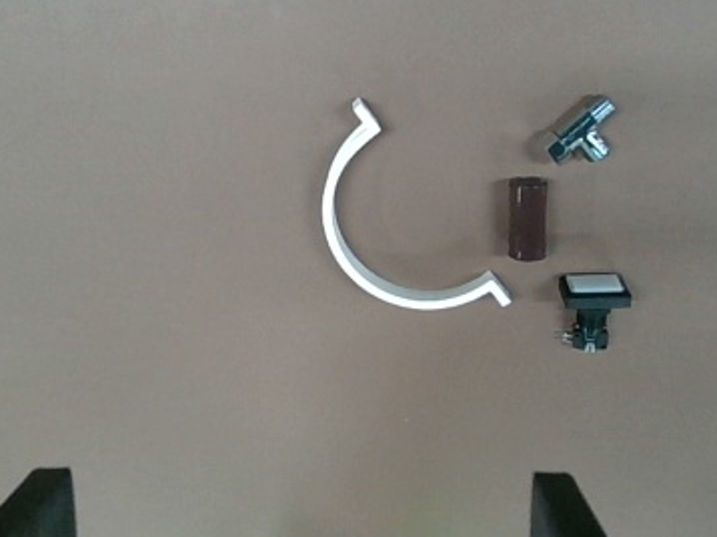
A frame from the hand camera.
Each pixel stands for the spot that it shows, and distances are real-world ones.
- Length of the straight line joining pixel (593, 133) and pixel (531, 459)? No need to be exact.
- 30 cm
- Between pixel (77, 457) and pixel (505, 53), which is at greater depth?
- Pixel (77, 457)
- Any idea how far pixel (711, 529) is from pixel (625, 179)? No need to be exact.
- 34 cm
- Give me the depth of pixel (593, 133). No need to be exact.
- 58 cm
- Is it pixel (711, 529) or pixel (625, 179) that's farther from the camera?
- Pixel (711, 529)
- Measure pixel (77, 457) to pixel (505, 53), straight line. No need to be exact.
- 52 cm
